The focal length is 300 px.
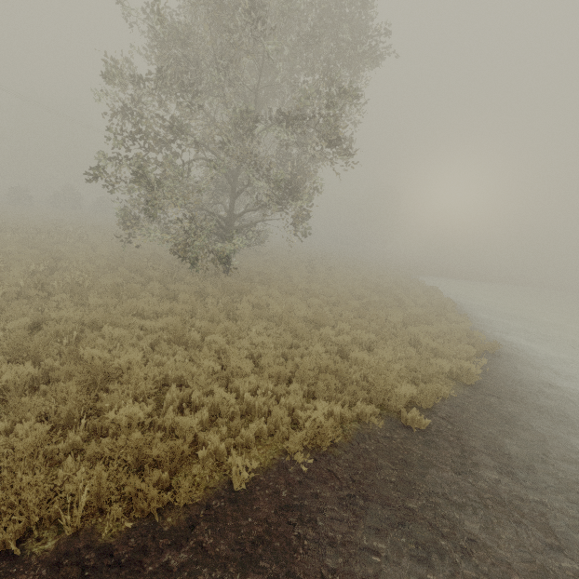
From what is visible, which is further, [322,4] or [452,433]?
[322,4]

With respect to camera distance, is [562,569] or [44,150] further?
[44,150]

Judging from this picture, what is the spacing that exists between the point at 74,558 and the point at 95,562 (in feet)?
0.77

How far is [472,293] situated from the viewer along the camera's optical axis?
1235 inches

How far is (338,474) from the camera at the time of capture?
200 inches

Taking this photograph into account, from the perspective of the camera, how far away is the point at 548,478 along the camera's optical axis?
591 cm

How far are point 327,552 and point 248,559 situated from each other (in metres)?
1.02

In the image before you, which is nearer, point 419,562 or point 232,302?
point 419,562

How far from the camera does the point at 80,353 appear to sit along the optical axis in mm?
6324

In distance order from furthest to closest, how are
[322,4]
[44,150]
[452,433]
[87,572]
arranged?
[44,150]
[322,4]
[452,433]
[87,572]

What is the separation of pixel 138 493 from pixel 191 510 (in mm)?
777

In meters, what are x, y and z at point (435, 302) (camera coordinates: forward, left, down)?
(19.14, -9.35, 0.82)

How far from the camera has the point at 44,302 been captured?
8.82 m

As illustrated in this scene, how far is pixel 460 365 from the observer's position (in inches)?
397

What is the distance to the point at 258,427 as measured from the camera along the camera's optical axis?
558 cm

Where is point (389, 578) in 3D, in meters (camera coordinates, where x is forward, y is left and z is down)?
(3.70, -1.23, 3.55)

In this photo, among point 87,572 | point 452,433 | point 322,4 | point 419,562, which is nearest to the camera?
point 87,572

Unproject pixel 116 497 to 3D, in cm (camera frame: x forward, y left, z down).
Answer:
(373, 215, 259)

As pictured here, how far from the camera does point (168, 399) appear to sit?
18.8ft
